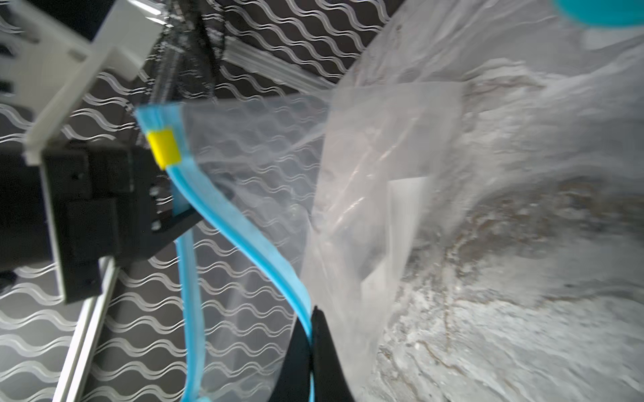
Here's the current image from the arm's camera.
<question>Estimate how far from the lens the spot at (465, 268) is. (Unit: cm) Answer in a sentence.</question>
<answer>The spot at (465, 268) has a depth from the camera of 18.5 cm.</answer>
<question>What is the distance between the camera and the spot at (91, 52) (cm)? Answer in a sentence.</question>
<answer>The z-distance from the camera to the spot at (91, 52) is 11.0 cm.</answer>
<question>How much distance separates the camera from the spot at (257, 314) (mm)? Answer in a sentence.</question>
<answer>From the viewpoint of this photo, the spot at (257, 314) is 551 mm away.</answer>
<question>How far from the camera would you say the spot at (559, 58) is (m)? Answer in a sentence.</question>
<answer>The camera is separated from the spot at (559, 58) by 0.156 m.</answer>
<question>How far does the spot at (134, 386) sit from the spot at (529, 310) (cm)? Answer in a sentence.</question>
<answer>The real-world distance between the spot at (529, 310) and the spot at (134, 386) is approximately 65.0 cm.</answer>
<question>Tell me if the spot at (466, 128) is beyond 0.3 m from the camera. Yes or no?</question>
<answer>no</answer>
